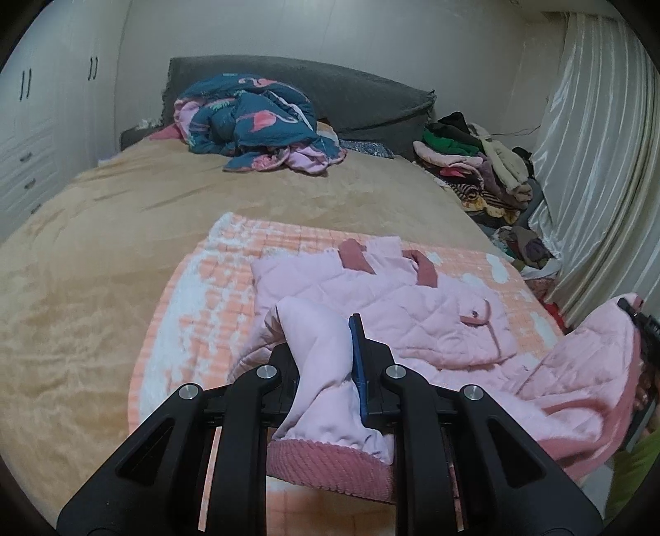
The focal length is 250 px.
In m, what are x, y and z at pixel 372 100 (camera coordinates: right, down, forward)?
(0.336, -1.232, 1.629)

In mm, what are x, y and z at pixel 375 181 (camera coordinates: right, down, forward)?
(219, -379, 1137)

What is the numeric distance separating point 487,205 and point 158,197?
6.171 feet

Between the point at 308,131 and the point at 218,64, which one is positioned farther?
the point at 218,64

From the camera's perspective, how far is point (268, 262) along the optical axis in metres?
0.416

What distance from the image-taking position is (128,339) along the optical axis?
29.2cm

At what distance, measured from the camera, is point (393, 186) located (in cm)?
114.5

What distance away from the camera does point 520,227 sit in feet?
4.777

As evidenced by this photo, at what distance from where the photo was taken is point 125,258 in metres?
0.420

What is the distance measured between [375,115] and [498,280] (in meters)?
1.561

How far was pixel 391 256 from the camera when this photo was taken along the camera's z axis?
22.35 inches

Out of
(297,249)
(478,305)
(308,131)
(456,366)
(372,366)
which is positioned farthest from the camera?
(308,131)

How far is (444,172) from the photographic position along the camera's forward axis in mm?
1511

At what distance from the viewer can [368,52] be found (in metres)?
1.511

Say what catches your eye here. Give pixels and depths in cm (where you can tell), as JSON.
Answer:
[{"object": "orange-and-white blanket", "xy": [215, 289], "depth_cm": 42.2}, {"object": "pink quilted jacket", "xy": [417, 313], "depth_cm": 37.3}, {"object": "grey headboard", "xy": [351, 103], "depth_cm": 163.0}, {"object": "curtain", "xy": [598, 165]}, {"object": "blue flamingo quilt", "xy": [252, 120], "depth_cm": 91.9}, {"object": "tan cover", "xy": [124, 231], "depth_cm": 48.6}]

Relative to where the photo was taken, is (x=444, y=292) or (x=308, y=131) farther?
(x=308, y=131)

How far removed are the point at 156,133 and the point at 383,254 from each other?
1.679 m

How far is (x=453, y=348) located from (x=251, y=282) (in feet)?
1.232
